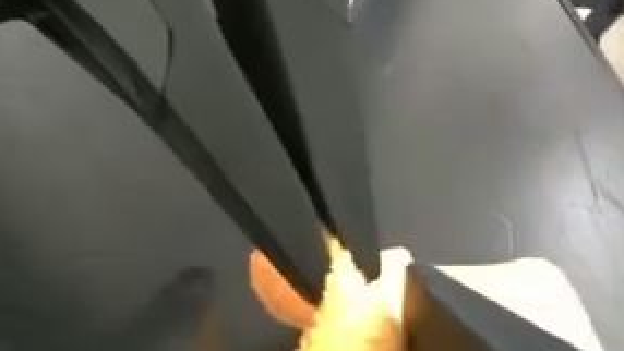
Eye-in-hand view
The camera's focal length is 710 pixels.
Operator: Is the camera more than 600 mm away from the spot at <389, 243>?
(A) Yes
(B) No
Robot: (B)
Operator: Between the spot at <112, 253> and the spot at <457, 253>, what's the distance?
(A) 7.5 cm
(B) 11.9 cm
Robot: (B)
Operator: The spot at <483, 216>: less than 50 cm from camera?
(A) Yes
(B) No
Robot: (A)
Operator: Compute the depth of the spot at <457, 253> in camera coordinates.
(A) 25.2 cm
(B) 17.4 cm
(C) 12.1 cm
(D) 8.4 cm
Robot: (A)
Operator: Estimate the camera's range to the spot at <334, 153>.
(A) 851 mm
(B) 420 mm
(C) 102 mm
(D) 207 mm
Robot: (C)
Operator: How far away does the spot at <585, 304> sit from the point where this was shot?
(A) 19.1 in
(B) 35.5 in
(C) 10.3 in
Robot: (C)
